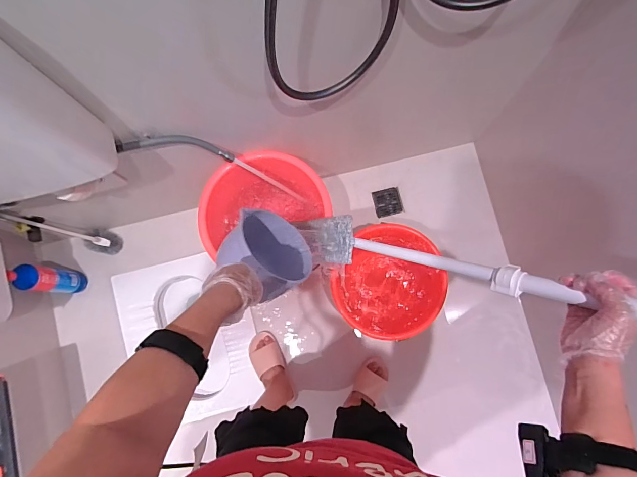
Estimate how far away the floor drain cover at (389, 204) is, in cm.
130.4
